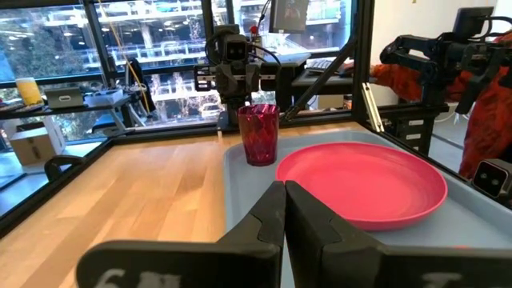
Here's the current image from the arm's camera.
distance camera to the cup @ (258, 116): 20 in
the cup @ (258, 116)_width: 3 in
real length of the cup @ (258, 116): 5 in
